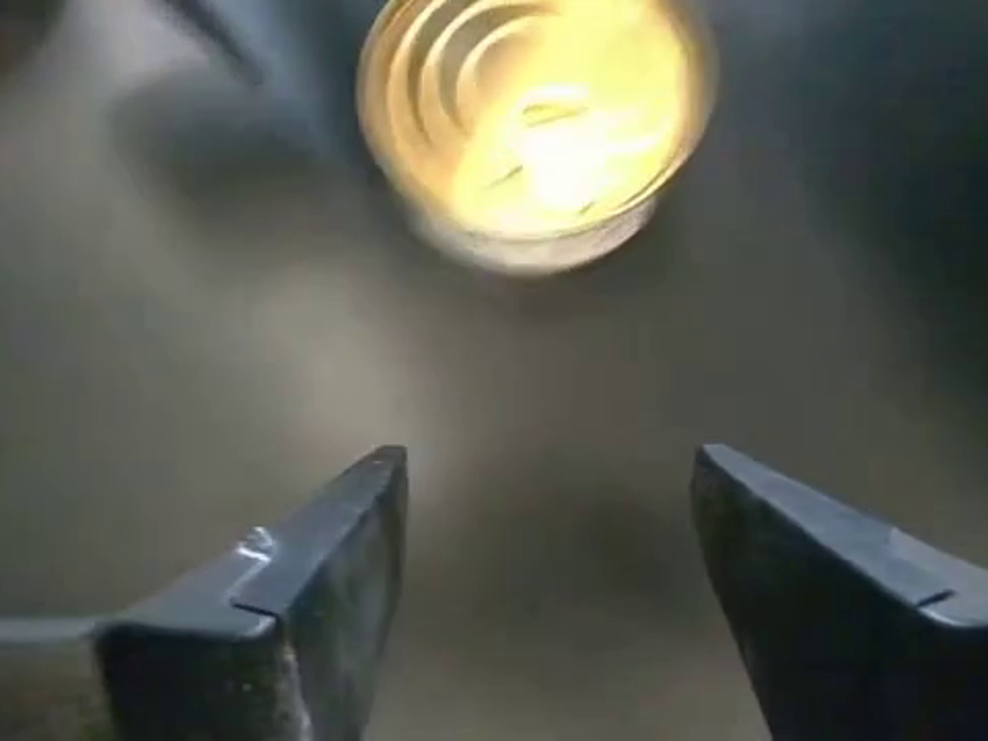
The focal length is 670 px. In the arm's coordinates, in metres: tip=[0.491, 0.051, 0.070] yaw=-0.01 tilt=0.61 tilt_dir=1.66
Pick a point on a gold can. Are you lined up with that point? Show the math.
Gold can: pixel (536, 101)
Going straight down, the gripper lands at: (564, 507)
Gap right in the picture: about -0.006 m
Gap up in the picture: about 0.093 m
Picture right, in the arm's axes = (cos(yaw), sin(yaw)) = (cos(-0.01), sin(-0.01)) = (1.000, -0.010)
Picture up, in the arm's axes = (-sin(yaw), cos(yaw)) = (0.010, 1.000)
Move = gap right * picture right + gap up * picture up = -0.006 * (1.000, -0.010) + 0.093 * (0.010, 1.000) = (-0.005, 0.093) m
Target = tip + move = (0.491, 0.051) + (-0.005, 0.093) = (0.486, 0.144) m
Length of the move = sqrt((-0.005)^2 + 0.093^2) = 0.093 m
Lined up (within 0.02 m)? 0.093 >= 0.02, so no
